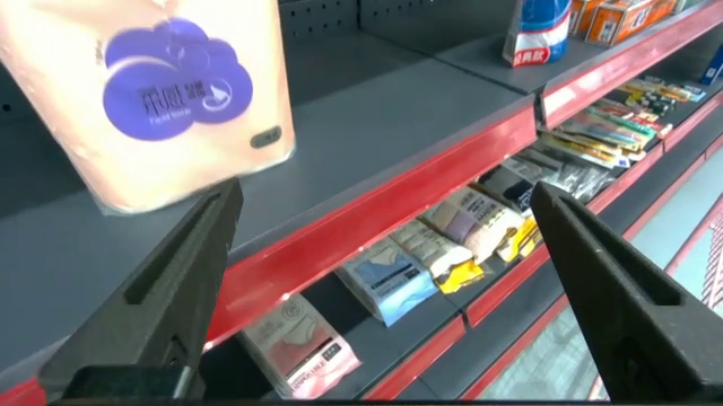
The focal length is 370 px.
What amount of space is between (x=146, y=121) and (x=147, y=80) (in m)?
0.027

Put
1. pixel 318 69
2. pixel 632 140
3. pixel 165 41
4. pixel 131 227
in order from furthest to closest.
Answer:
1. pixel 632 140
2. pixel 318 69
3. pixel 131 227
4. pixel 165 41

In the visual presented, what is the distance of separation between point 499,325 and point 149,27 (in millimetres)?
1061

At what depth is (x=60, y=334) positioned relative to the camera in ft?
0.677

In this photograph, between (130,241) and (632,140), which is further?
(632,140)

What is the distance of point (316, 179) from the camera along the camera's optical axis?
286 mm

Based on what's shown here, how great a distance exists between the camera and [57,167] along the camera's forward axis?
331 millimetres

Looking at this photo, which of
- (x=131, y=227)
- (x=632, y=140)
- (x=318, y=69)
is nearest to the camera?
(x=131, y=227)

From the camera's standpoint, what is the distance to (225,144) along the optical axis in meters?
0.268

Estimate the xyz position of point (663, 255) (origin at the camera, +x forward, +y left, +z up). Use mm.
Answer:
(1417, -1176, -176)

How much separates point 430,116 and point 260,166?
166mm

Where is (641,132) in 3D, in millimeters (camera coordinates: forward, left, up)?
(1019, -783, 215)

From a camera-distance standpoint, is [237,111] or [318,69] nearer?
[237,111]

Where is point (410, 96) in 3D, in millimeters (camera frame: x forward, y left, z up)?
(388, -54, 119)

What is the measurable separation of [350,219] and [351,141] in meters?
0.081

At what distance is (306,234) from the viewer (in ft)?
0.854

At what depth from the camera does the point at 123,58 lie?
20.7 cm

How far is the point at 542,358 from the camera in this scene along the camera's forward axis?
110.1 centimetres

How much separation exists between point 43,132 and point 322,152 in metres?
0.297

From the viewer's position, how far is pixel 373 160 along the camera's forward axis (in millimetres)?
300

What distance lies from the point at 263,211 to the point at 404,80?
24.6 centimetres

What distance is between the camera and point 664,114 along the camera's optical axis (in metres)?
1.104
